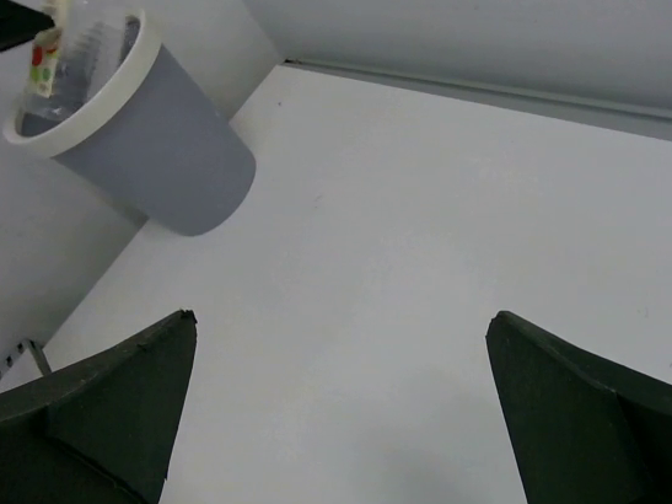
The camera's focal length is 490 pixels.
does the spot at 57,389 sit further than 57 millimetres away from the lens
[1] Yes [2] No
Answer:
1
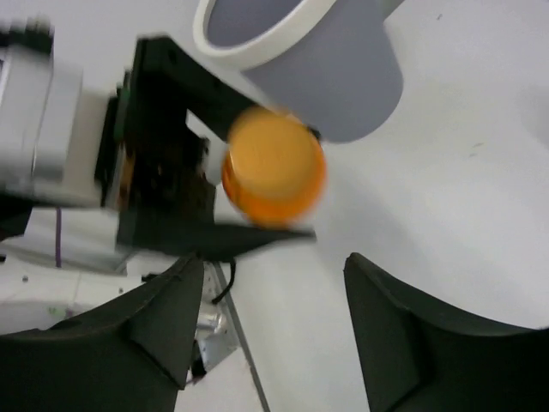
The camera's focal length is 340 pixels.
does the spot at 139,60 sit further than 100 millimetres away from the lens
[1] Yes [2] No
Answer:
1
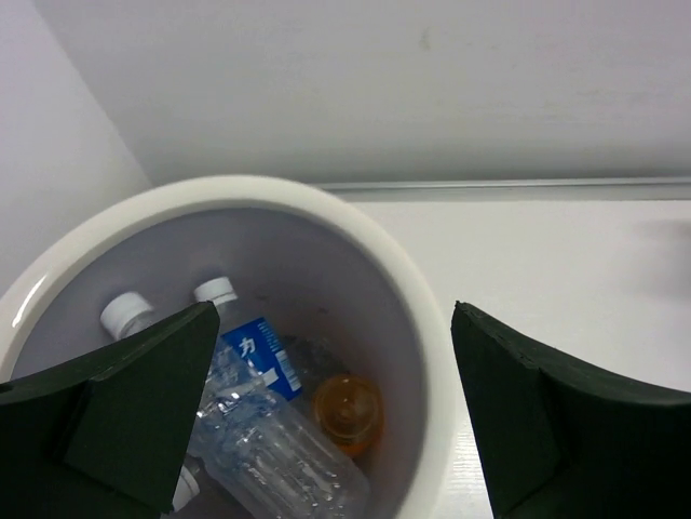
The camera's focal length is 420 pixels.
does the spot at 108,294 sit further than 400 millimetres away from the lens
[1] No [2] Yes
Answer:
1
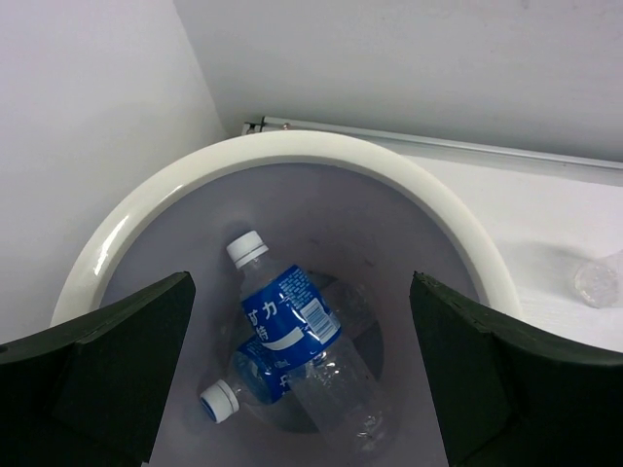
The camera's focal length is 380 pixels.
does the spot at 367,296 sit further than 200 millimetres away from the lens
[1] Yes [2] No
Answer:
1
